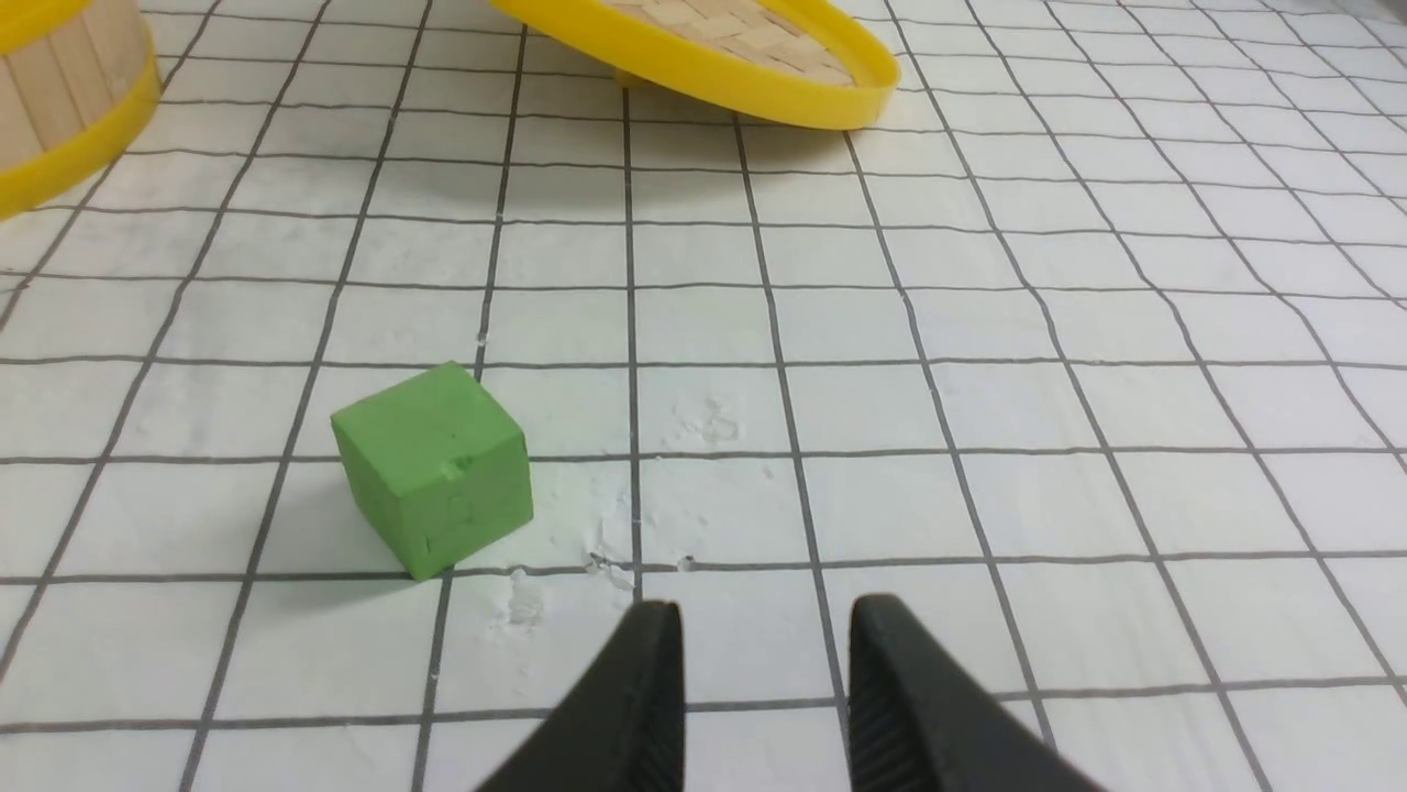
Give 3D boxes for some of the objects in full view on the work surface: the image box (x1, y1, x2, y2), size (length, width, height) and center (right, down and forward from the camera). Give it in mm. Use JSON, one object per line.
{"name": "green cube", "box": [332, 363, 533, 581], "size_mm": [35, 34, 36], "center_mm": [-68, 22, 253]}

